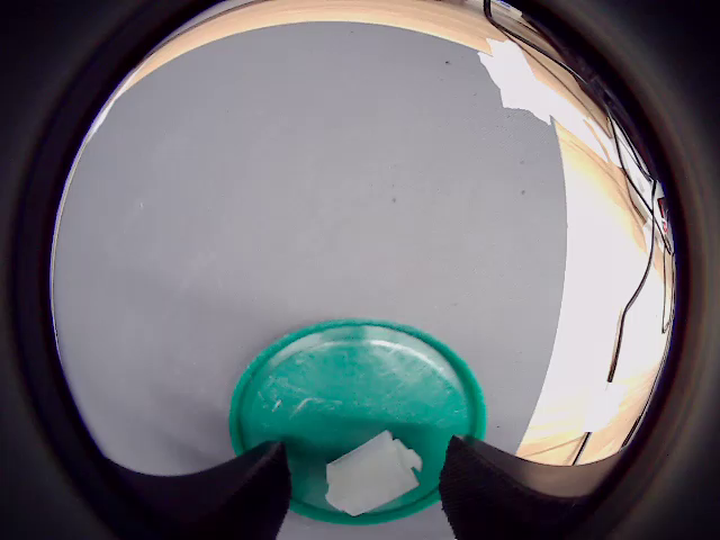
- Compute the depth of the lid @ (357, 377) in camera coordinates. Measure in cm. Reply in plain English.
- Around 9.0 centimeters.
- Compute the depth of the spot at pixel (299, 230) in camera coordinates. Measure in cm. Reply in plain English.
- Around 9.4 centimeters.
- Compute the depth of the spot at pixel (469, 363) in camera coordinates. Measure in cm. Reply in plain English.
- Around 9.5 centimeters.
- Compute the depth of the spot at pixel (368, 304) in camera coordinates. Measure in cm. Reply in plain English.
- Around 9.4 centimeters.
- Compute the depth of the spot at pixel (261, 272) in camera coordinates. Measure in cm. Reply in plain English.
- Around 9.3 centimeters.
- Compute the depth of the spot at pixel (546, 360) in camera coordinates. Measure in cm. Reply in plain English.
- Around 9.6 centimeters.
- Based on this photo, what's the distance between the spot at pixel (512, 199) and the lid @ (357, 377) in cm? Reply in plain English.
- The distance is about 7.9 centimeters.
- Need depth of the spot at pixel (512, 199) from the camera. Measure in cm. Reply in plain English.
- 9.8 centimeters from the camera.
